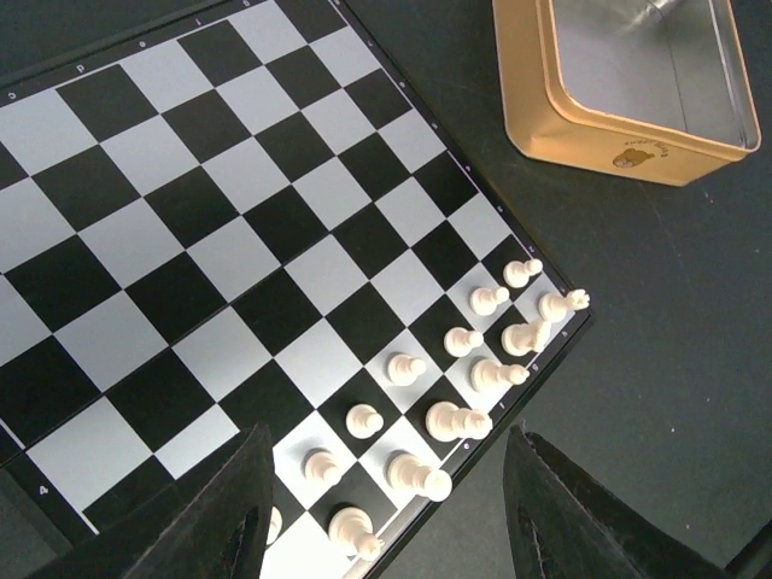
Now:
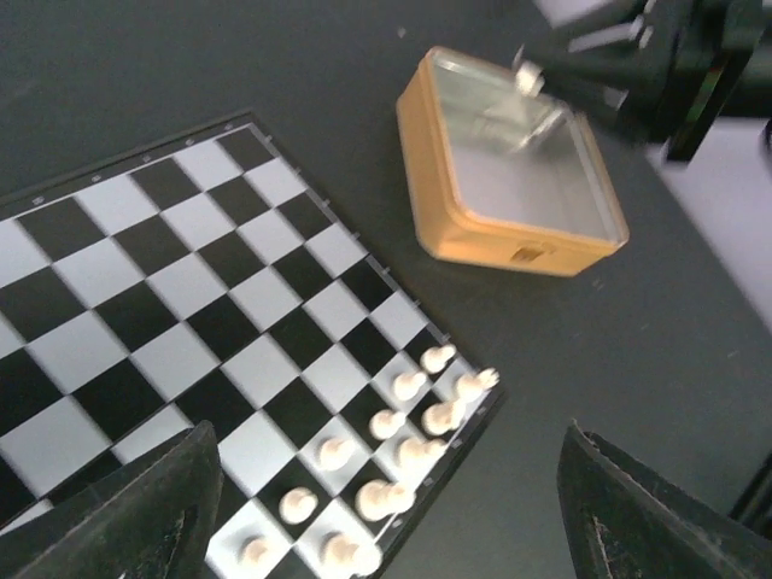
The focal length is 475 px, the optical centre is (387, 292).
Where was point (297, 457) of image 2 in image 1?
[363, 371]
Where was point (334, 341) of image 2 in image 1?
[407, 247]
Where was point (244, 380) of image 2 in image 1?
[308, 285]
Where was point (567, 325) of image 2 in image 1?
[668, 243]
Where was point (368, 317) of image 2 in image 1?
[445, 222]
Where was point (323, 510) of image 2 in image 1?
[390, 427]
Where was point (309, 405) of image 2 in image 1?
[377, 316]
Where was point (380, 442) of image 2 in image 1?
[454, 359]
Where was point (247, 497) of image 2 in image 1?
[311, 408]
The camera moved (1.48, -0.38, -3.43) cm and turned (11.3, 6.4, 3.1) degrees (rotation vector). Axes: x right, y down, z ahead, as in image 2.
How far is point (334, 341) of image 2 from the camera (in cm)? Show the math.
In image 1: (407, 247)
Lens distortion: small
Corrected for the turn = (407, 247) rotated by (-11.3, -6.4, -3.1) degrees = (354, 341)
Parallax in x = 354 - 334 = 20 px
Pixels from centre = 354 - 387 = -33 px
Depth = (focal length * move right - pixels from centre * move ahead) / parallax = (475 * 1.48 - (-33) * (-3.43)) / 20 = (703 - 113.19) / 20 = 589.81 / 20 = 29.5 cm
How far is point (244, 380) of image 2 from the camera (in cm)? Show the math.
In image 1: (308, 285)
Lens distortion: small
Corrected for the turn = (308, 285) rotated by (-11.3, -6.4, -3.1) degrees = (252, 387)
Parallax in x = 252 - 244 = 8 px, too small to triangulate
Depth: about 25.9 cm
